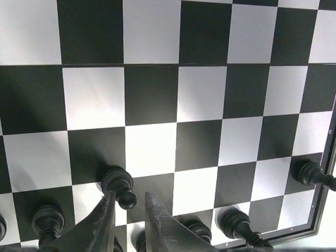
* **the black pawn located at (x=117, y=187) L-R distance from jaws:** Left: 0.007 m.
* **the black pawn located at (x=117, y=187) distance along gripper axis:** 0.014 m.
